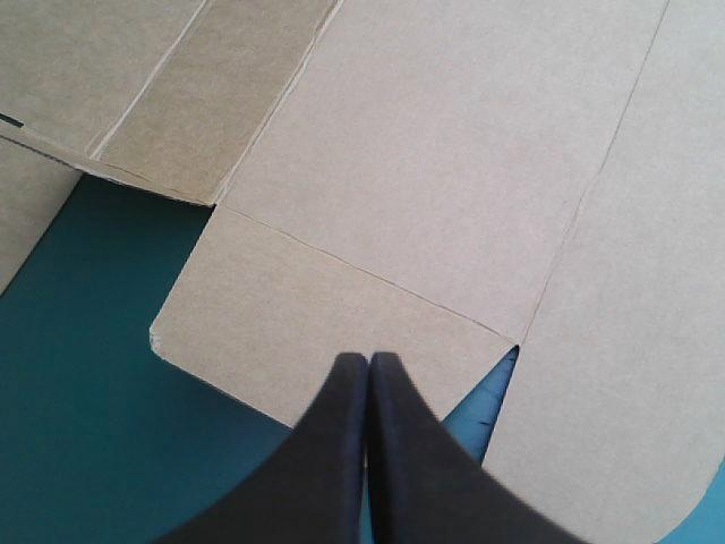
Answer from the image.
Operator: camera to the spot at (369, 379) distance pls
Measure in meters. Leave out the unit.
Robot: 0.104
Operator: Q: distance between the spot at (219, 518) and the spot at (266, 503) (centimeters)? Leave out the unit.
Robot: 0.6
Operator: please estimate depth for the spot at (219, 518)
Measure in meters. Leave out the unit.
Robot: 0.063
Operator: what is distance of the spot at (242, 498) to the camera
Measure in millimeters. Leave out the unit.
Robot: 68
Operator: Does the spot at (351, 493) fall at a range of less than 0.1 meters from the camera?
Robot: Yep
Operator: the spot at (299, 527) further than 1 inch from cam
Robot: Yep
